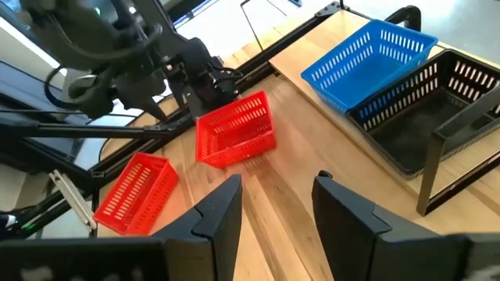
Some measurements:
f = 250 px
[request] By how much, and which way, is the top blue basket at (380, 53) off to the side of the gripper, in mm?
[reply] Right by 198mm
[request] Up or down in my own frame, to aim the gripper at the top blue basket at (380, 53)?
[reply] Up
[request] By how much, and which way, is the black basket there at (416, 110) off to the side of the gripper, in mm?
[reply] Right by 207mm
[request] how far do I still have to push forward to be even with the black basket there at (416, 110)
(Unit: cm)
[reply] 24.0cm
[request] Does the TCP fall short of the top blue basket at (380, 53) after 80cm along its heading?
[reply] No
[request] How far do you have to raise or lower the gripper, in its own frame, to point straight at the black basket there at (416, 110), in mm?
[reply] Down by 26mm
